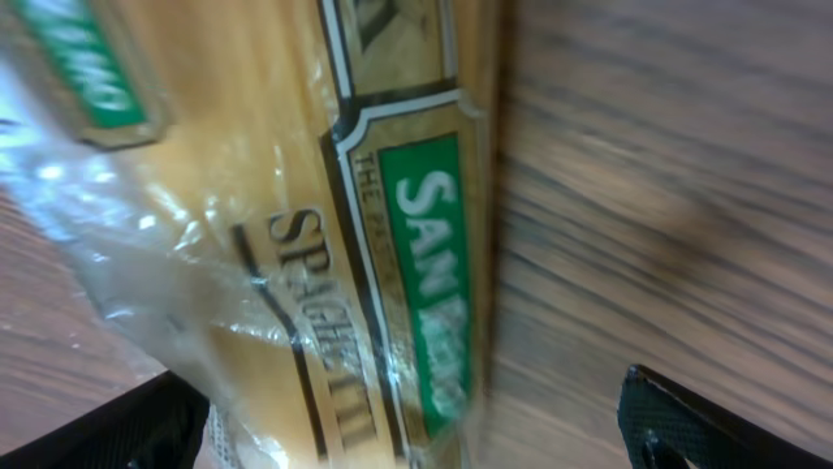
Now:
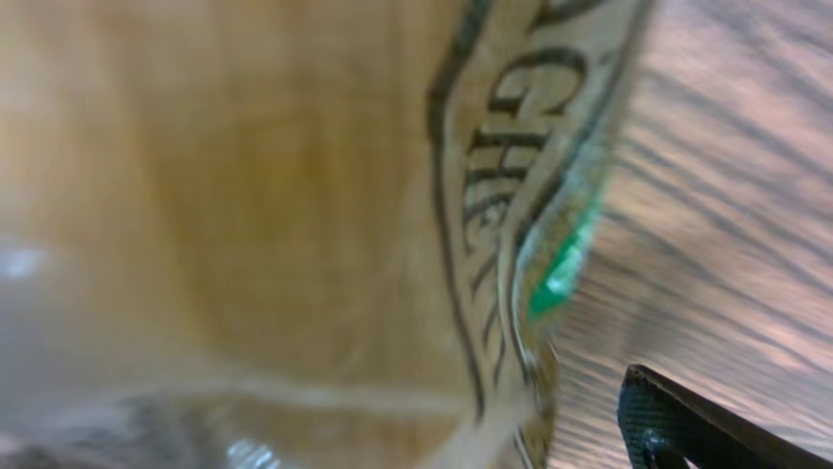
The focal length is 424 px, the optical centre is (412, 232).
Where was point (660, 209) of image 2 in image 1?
[654, 307]
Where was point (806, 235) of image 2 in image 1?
[786, 336]
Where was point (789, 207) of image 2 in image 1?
[766, 316]
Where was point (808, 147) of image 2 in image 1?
[776, 277]
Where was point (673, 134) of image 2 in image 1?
[659, 261]
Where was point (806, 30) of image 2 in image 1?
[758, 204]
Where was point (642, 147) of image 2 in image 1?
[635, 267]
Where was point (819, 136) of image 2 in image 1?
[784, 270]
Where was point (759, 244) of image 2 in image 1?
[743, 339]
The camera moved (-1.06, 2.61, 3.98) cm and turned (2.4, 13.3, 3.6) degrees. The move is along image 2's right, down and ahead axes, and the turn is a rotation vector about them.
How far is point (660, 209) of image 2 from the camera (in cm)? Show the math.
Match in image 1: (654, 307)
Lens distortion: small
Without the rotation = (654, 307) rotated by (-2.4, -13.3, -3.6) degrees = (542, 306)
Parallax in x = 542 - 660 = -118 px
Pixels from centre = 542 - 412 = 130 px
Depth = (focal length * move right - pixels from centre * move ahead) / parallax = (424 * (-1.06) - 130 * 3.98) / (-118) = (-449.44 - 517.4) / (-118) = -966.84 / (-118) = 8.2 cm
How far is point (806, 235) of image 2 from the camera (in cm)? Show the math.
Match in image 1: (786, 336)
Lens distortion: small
Without the rotation = (786, 336) rotated by (-2.4, -13.3, -3.6) degrees = (646, 320)
Parallax in x = 646 - 806 = -160 px
Pixels from centre = 646 - 412 = 234 px
Depth = (focal length * move right - pixels from centre * move ahead) / parallax = (424 * (-1.06) - 234 * 3.98) / (-160) = (-449.44 - 931.32) / (-160) = -1380.76 / (-160) = 8.6 cm
